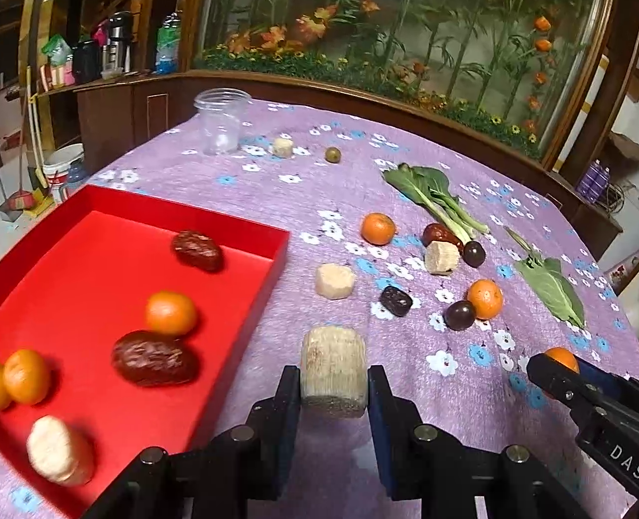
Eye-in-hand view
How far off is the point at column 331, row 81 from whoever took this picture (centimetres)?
118.1 cm
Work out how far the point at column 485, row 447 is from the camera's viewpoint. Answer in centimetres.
15.6 cm
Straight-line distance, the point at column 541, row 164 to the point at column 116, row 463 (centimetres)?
172.4 cm
